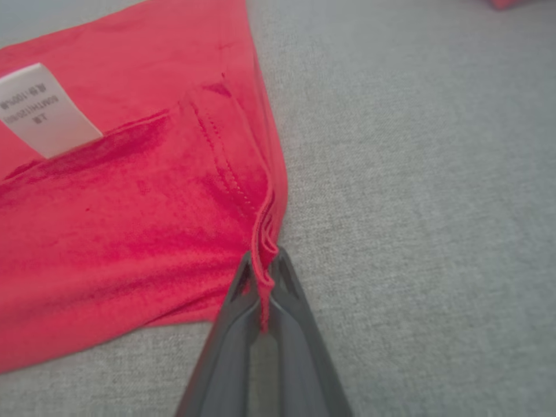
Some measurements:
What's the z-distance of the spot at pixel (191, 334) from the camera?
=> 0.091 m
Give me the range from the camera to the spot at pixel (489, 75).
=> 0.132 m
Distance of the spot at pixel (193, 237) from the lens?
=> 0.102 m
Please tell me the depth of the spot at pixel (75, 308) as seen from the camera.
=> 0.094 m
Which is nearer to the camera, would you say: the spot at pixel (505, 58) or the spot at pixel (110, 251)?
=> the spot at pixel (110, 251)
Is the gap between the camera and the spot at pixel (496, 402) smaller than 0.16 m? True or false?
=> true
